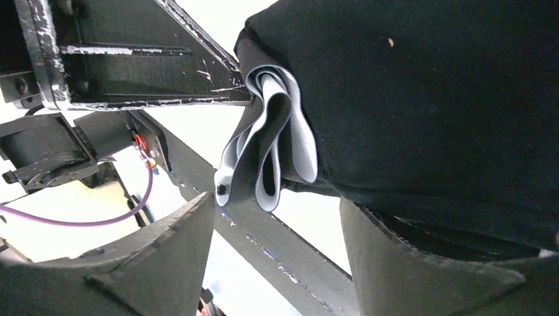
Operator: gripper has to go left to reach the black underwear at [435, 99]? True or false?
Robot: false
Operator: How far forward of the tool tip is the folded white waistband at [270, 148], along the tool axis?
Robot: Still 0.7cm.
Operator: Give the horizontal offset in the image from the fingertips to the folded white waistband at [270, 148].
Robot: 0.3cm to the left, approximately.
